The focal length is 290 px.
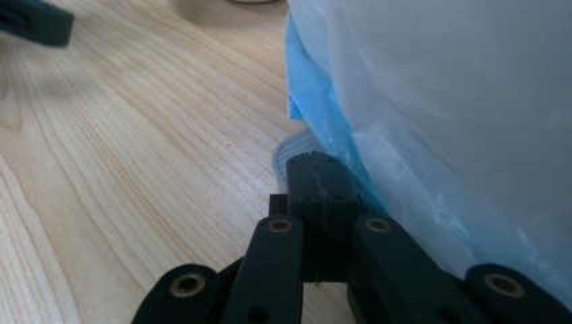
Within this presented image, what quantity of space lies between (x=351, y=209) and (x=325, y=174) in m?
0.015

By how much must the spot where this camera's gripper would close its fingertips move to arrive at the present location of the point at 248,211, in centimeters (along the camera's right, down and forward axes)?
(-2.4, 1.5, 1.3)

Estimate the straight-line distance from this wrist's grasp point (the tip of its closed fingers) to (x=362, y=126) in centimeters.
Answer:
2.9

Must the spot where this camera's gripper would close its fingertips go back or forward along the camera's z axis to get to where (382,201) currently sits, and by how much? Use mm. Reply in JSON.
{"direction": "back", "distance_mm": 23}

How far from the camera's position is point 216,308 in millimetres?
54

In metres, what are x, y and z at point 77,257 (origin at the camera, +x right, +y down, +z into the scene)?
(-0.084, 0.039, 0.118)

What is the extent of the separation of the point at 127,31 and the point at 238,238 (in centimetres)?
19.8

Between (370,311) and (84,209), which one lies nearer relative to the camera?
(370,311)

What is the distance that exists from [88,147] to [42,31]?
0.238 ft

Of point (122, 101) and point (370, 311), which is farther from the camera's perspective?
point (122, 101)

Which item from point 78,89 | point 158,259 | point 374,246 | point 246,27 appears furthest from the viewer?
point 246,27

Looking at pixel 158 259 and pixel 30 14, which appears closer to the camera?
pixel 158 259

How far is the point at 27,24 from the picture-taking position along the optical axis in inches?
6.22

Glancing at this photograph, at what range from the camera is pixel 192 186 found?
13.5 centimetres

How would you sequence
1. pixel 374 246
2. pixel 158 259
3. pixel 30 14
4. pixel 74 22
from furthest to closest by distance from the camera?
pixel 74 22 > pixel 30 14 > pixel 158 259 > pixel 374 246

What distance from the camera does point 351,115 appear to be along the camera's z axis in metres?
0.098

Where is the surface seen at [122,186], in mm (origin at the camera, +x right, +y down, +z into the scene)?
(-77, 12, 137)

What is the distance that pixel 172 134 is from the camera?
0.155 m

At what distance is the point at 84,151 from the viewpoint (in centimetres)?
15.2

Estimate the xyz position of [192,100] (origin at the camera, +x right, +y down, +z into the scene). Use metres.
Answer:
(-0.054, -0.036, 0.171)

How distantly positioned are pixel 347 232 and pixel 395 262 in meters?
0.020

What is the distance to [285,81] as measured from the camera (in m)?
0.176

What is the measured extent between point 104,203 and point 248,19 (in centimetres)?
16.5

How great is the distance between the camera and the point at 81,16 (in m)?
0.245

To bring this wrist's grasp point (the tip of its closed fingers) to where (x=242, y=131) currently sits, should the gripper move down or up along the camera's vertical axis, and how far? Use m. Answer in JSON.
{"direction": "up", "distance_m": 0.022}

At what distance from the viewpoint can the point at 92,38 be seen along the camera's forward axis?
0.222 metres
